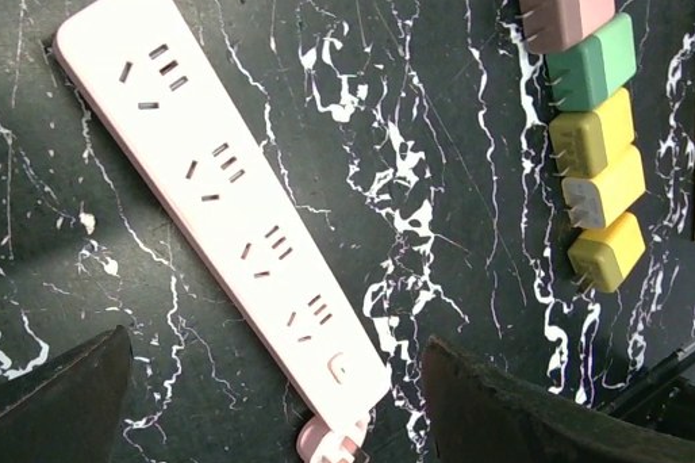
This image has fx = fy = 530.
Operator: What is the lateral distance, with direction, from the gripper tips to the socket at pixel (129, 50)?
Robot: 5.1 cm left.
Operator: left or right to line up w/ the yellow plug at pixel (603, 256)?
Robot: Right.
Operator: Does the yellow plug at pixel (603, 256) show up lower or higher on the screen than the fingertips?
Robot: Higher.
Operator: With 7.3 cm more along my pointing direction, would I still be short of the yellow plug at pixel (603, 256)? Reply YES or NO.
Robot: YES.
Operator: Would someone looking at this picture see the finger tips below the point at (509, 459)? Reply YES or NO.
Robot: NO.
